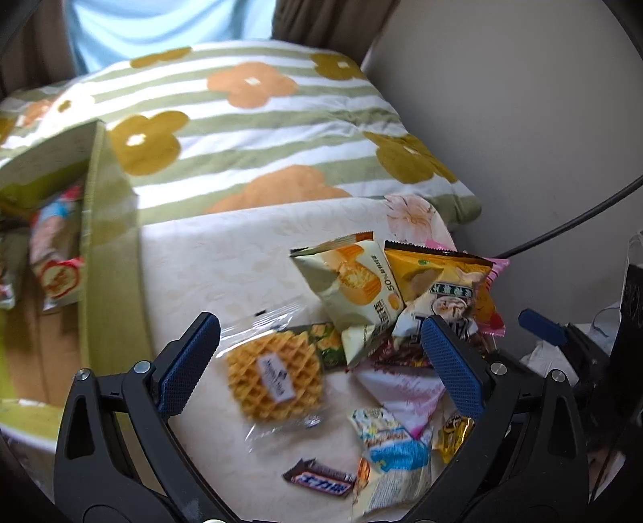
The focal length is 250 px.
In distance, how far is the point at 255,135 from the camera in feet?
1.735

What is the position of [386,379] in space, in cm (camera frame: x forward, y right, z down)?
(19.4, 5.8, 11.6)

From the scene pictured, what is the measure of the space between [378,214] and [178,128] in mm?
511

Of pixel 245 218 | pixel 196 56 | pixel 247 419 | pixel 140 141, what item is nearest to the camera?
pixel 247 419

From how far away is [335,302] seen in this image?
200 millimetres

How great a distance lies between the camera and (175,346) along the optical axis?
0.262ft

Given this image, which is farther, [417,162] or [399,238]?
[417,162]

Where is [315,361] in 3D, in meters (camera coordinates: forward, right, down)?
(0.191, -0.004, 0.093)

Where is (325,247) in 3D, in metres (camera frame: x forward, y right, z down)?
(0.213, 0.004, -0.002)

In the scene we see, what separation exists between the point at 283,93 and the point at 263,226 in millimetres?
539

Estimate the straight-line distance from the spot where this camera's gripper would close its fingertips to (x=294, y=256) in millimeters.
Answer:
81

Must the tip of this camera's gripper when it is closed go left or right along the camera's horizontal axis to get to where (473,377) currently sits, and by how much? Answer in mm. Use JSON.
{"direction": "right", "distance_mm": 52}

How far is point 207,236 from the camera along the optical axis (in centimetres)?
24.0

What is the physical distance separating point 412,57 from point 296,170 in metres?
0.728

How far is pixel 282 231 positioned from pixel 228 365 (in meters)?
0.150

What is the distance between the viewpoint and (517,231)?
0.506m

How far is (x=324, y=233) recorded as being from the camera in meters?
0.282

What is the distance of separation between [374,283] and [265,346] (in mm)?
106

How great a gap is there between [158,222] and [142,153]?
0.673 ft

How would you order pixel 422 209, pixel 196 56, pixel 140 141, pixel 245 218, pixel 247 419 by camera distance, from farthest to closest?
pixel 196 56, pixel 140 141, pixel 422 209, pixel 245 218, pixel 247 419

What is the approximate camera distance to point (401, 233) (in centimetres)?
31.2

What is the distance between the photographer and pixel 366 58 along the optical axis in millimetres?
933

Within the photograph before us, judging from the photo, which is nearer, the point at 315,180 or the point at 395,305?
the point at 395,305

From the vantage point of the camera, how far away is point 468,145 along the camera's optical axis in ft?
2.009

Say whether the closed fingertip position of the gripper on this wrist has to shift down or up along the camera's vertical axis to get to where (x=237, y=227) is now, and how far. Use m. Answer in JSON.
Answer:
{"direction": "up", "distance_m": 0.058}

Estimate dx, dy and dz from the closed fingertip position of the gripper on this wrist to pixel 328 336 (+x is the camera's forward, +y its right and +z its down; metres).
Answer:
(0.090, 0.007, 0.046)

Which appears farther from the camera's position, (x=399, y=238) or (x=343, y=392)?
(x=399, y=238)
